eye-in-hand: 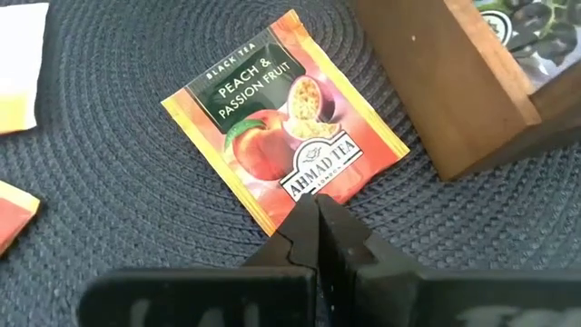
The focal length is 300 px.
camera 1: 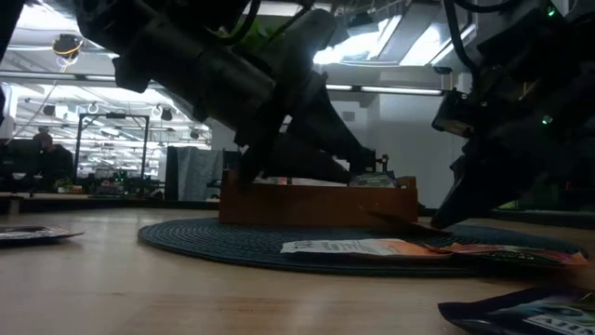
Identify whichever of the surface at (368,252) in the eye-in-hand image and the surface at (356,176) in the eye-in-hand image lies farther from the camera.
surface at (356,176) in the eye-in-hand image
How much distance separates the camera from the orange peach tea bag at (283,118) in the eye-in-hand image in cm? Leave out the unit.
12
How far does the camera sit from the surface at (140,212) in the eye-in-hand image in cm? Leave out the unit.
12
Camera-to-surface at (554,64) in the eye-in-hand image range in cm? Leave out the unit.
9
